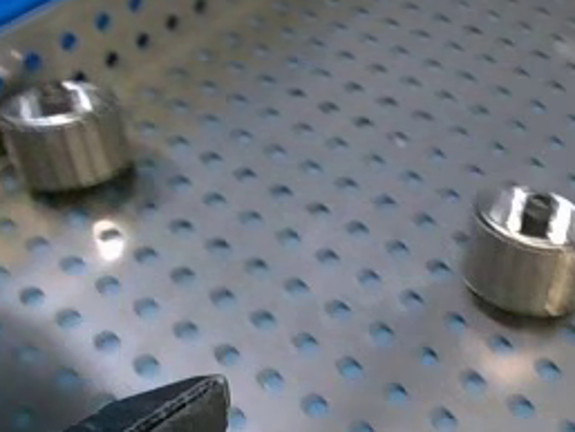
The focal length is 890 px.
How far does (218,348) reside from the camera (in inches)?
9.70

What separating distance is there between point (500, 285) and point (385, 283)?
37mm

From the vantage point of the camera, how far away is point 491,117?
1.037 ft

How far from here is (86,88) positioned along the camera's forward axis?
299mm

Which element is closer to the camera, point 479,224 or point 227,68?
point 479,224

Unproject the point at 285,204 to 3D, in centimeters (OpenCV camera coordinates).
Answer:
(0.0, -0.3, 28.7)

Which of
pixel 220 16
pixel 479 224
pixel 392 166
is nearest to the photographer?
pixel 479 224

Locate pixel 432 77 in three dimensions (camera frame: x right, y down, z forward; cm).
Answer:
(5.5, -5.2, 33.6)

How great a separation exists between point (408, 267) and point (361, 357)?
3.6 cm

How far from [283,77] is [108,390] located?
0.148 meters

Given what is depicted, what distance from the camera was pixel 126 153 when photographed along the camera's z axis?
0.300m

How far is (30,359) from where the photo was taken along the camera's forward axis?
0.249 metres

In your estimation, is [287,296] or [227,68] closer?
[287,296]

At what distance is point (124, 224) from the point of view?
0.938 feet

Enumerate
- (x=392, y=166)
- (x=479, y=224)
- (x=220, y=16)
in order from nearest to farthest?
(x=479, y=224)
(x=392, y=166)
(x=220, y=16)

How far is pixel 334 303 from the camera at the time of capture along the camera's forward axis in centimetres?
25.6

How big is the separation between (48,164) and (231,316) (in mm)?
78

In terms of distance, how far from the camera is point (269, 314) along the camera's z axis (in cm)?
25.4

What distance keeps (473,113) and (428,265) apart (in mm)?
80

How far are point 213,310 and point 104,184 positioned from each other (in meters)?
0.068

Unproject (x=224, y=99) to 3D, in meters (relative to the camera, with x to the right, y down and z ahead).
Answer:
(-0.022, -0.041, 0.331)

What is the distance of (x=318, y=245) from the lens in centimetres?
27.3
